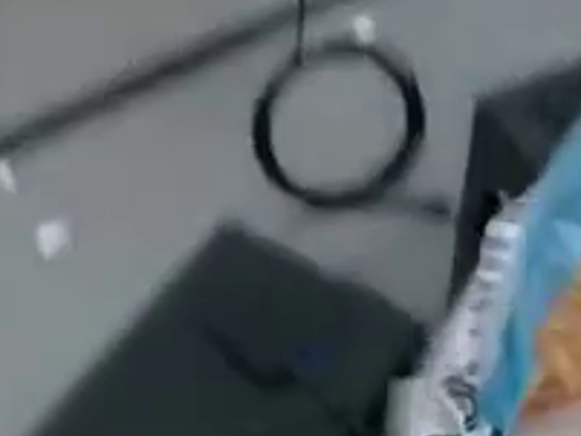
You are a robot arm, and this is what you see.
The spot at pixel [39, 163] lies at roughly 1.69 m from the camera.
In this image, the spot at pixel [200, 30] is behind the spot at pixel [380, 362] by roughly 1.05 m.
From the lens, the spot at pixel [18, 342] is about 1.46 m away.
